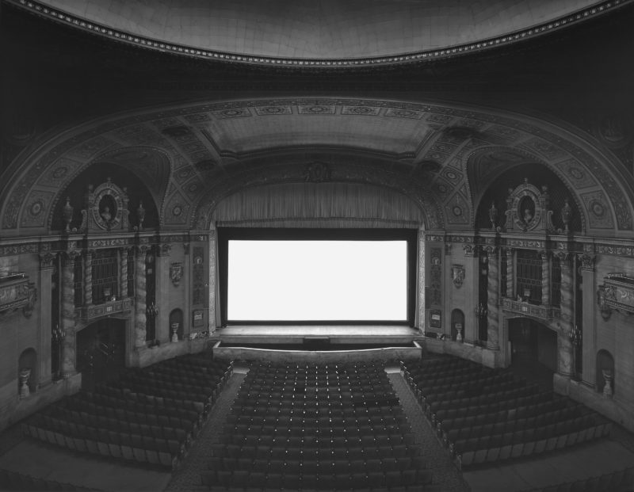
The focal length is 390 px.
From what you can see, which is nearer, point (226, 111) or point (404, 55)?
point (404, 55)

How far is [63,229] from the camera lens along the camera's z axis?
565 inches

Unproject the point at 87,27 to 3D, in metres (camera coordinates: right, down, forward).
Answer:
(-4.82, -4.60, 8.23)

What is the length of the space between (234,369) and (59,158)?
35.5 ft

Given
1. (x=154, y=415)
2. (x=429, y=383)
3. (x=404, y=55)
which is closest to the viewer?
(x=404, y=55)

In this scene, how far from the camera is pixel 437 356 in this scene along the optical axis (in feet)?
61.5

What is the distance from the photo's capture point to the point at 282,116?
46.1 feet

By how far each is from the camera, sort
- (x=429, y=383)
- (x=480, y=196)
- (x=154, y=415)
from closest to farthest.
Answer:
(x=154, y=415), (x=429, y=383), (x=480, y=196)

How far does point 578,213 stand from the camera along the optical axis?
14273 millimetres

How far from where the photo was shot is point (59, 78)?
9352 millimetres

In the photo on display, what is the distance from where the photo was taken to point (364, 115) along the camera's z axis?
13711 millimetres

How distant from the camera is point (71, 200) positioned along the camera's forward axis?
14594 mm

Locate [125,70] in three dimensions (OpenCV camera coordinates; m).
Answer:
(-4.76, -4.36, 9.76)

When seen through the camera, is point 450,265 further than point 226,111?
Yes

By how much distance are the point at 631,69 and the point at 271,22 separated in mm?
8510

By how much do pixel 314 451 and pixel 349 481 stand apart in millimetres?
1379

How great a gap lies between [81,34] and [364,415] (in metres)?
12.1

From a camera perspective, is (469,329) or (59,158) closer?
(59,158)

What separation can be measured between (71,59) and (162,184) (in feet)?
27.8

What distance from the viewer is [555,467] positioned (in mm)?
9930

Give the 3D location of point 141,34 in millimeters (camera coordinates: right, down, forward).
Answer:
(-4268, -5145, 9531)

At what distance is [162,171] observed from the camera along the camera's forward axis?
1670 cm

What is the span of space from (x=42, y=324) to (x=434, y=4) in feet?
51.3
